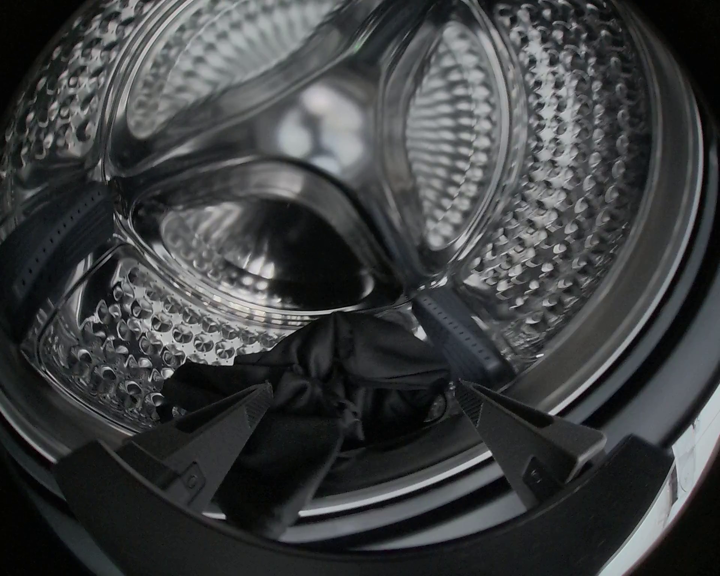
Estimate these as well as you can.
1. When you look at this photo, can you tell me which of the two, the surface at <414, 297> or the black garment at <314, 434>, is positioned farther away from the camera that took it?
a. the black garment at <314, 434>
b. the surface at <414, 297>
b.
